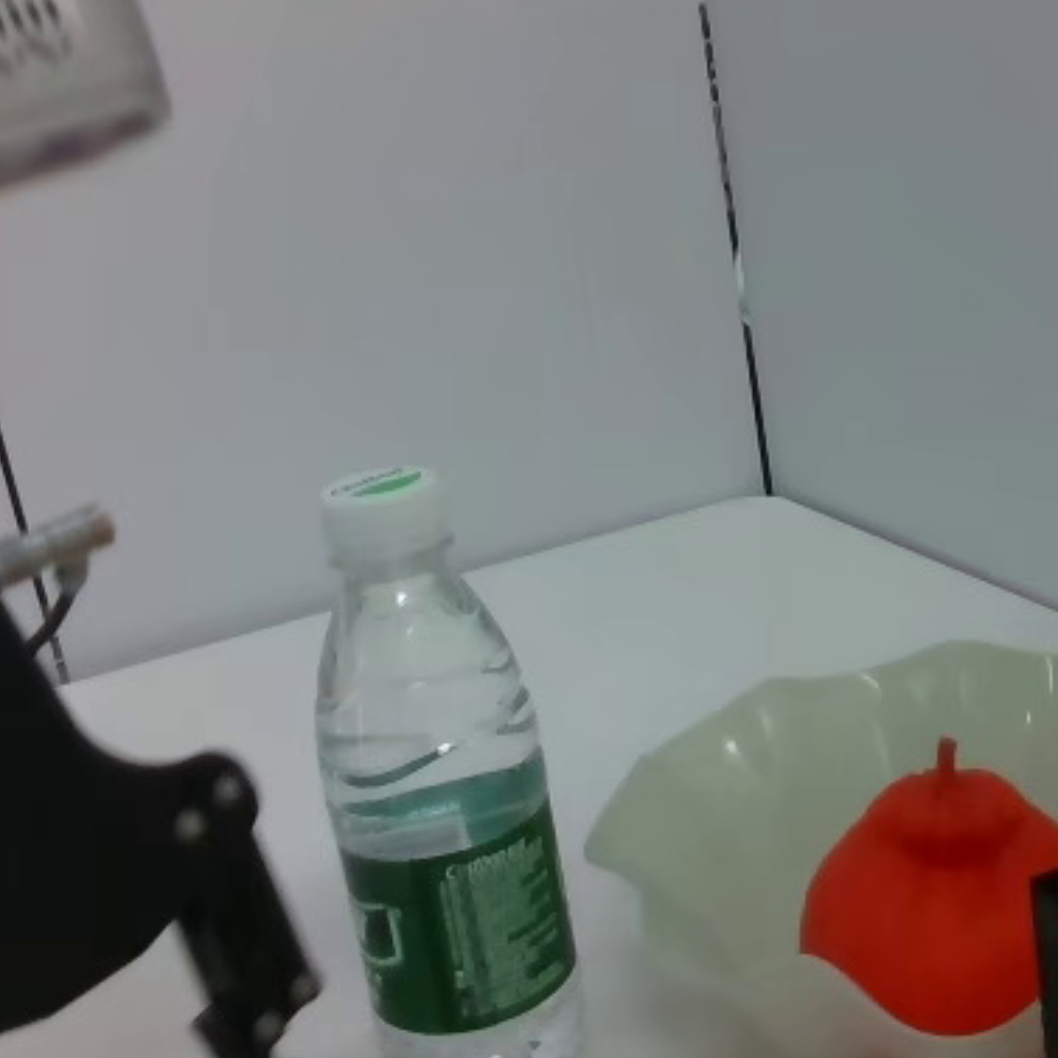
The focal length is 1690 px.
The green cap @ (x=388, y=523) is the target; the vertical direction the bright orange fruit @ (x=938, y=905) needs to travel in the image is up.
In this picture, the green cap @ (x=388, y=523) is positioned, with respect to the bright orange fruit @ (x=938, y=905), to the left.
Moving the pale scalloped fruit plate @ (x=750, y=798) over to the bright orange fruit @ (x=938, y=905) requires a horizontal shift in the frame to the right.
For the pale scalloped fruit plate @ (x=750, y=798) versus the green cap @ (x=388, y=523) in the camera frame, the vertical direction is down.
